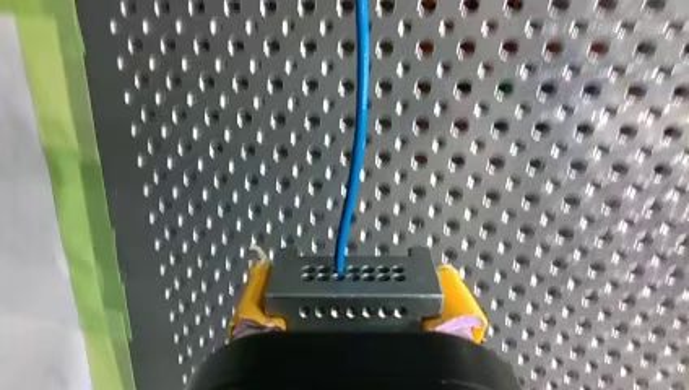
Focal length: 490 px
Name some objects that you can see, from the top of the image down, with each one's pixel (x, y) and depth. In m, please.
- green tape: [47, 30]; 0.281 m
- white paper sheet: [41, 337]; 0.398 m

